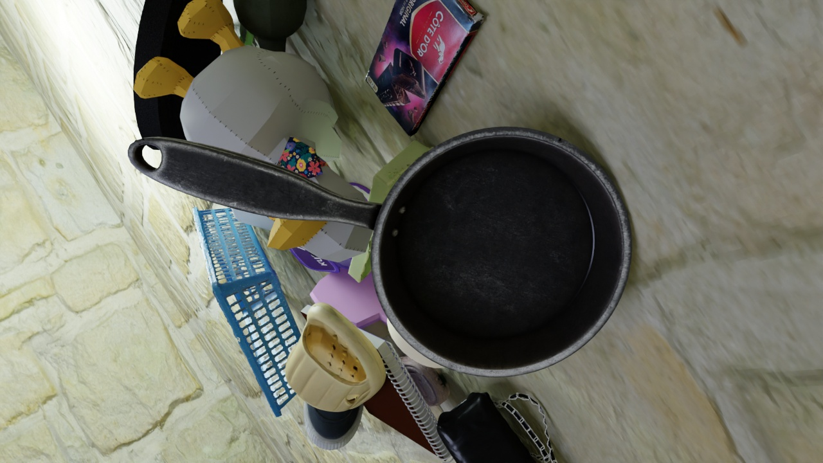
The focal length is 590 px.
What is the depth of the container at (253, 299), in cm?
100.7
